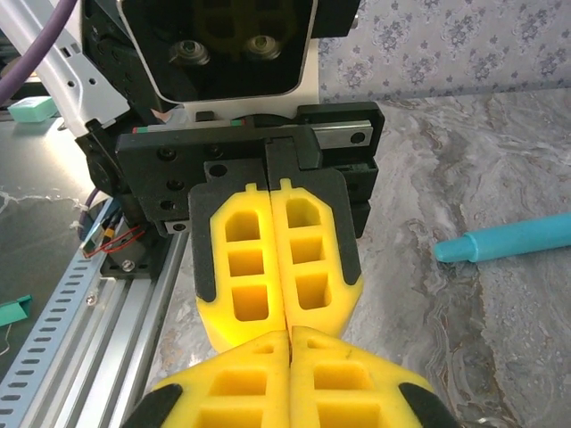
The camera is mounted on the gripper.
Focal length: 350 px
Along the gripper's pointing direction, how far is the fingertip plane from the teal pen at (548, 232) in inches? Digits only.
9.4

How far sideways must you move the gripper to be aligned with the teal pen in inches? Digits only. Use signs: + is left.
-10.4

